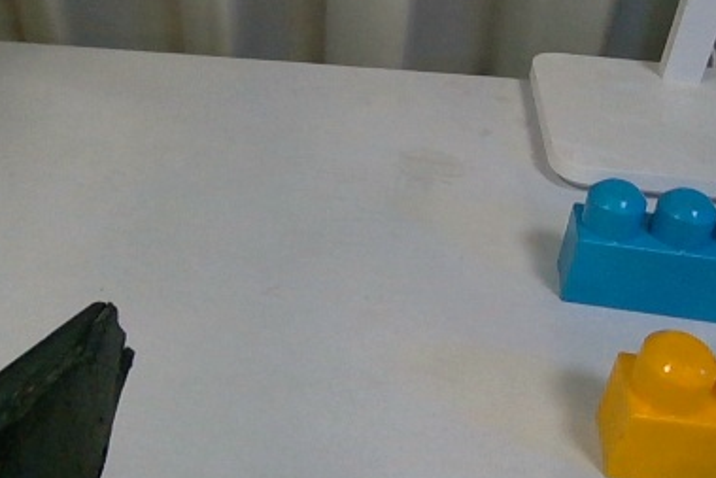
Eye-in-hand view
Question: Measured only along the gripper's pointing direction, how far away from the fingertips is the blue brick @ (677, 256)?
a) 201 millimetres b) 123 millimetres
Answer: a

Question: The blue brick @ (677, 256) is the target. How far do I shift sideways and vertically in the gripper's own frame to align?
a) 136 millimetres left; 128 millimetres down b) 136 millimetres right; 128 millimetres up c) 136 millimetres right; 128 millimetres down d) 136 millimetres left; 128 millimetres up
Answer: c

